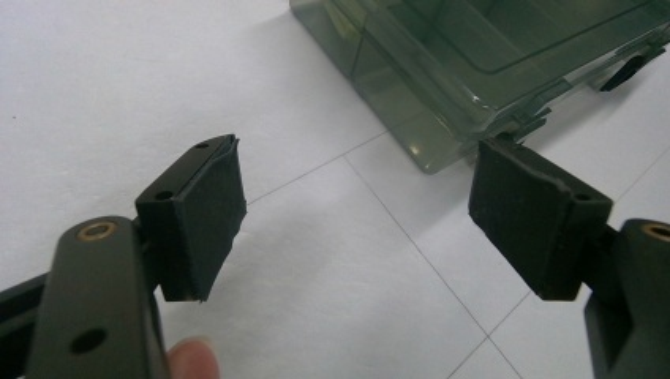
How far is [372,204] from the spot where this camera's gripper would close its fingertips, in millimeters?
42

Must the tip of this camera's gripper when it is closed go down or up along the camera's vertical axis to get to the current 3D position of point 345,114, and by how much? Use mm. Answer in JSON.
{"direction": "up", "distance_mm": 32}

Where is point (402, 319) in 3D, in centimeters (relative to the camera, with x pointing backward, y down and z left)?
(-12.6, 4.8, -2.5)

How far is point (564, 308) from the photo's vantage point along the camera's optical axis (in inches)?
5.54

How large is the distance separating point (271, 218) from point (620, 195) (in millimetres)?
178

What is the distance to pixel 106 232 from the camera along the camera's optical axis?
0.070 meters

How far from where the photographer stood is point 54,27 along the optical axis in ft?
0.517

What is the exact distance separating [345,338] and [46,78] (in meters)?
0.162

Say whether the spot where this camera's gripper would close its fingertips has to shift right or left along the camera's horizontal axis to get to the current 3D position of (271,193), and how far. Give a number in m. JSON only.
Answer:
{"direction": "left", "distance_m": 0.031}

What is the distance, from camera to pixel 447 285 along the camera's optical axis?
0.136m

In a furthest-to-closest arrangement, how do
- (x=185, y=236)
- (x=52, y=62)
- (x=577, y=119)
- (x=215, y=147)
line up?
1. (x=577, y=119)
2. (x=52, y=62)
3. (x=215, y=147)
4. (x=185, y=236)

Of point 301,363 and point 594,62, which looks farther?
point 594,62

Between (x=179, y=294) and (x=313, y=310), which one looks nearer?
(x=179, y=294)

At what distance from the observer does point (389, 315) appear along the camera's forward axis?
0.412ft

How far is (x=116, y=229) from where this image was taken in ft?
0.232

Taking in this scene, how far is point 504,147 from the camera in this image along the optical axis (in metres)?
0.097

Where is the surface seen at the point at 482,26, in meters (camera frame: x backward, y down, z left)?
(-0.149, -0.072, -0.064)

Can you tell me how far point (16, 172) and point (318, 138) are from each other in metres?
0.114

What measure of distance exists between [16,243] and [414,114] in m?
0.150

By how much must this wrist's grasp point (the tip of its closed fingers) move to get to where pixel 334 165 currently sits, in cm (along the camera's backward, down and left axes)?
(-4.4, -0.6, 0.5)

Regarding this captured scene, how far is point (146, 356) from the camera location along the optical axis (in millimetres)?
47

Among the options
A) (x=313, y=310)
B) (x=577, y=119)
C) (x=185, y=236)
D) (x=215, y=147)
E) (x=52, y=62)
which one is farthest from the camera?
(x=577, y=119)

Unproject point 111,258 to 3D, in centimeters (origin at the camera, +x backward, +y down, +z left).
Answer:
(-6.2, 1.3, 4.1)

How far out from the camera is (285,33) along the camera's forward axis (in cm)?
18.5

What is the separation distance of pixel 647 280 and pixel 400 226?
8.9cm

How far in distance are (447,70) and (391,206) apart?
5.8 centimetres

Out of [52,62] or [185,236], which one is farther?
[52,62]
